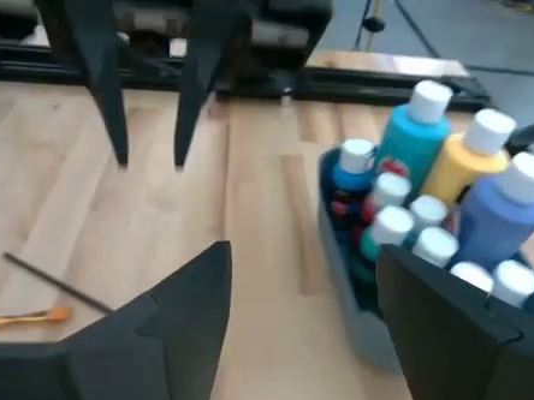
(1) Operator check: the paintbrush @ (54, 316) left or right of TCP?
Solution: Left.
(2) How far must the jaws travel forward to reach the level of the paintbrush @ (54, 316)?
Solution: About 16.8 cm.
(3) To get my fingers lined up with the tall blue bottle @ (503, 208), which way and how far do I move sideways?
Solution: Right: 13.9 cm.
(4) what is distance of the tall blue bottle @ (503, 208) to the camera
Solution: About 25.4 cm.
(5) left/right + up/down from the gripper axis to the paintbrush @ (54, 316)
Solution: Left: 18.9 cm and down: 12.9 cm.
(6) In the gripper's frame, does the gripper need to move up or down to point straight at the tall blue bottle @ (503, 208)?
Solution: Down.
